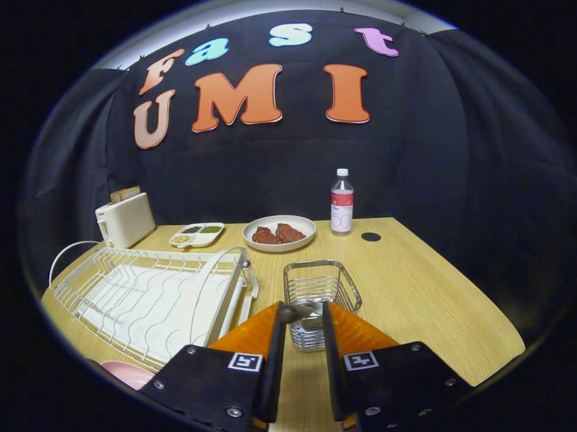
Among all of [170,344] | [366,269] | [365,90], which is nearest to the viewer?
[170,344]

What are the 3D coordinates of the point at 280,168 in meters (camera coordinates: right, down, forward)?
(-0.027, -0.183, 0.639)

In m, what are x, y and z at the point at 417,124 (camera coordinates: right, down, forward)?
(0.459, -0.395, 0.529)

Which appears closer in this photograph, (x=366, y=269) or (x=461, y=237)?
(x=366, y=269)

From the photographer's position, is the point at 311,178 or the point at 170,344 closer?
the point at 170,344

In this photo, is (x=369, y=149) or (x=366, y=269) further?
(x=369, y=149)

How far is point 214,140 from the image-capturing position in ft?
2.03

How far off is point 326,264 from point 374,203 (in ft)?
1.74

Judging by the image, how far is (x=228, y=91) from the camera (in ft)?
1.79

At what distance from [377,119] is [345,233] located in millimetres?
468

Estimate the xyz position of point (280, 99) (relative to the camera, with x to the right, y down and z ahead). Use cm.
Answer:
(-3.6, -45.2, 55.2)

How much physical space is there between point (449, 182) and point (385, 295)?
65.6 centimetres

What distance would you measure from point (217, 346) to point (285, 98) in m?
0.71

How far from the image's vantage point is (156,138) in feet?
2.05

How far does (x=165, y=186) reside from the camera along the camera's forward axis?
695 mm

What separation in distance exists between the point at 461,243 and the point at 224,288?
88.0cm

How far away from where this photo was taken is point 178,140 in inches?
24.54

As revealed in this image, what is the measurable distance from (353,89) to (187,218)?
0.84m

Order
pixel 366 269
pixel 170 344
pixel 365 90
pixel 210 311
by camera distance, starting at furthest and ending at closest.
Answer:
1. pixel 365 90
2. pixel 366 269
3. pixel 210 311
4. pixel 170 344

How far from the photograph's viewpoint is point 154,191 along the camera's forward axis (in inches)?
27.82

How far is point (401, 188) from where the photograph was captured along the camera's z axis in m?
0.62

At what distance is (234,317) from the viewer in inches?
9.16

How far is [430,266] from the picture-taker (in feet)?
1.00
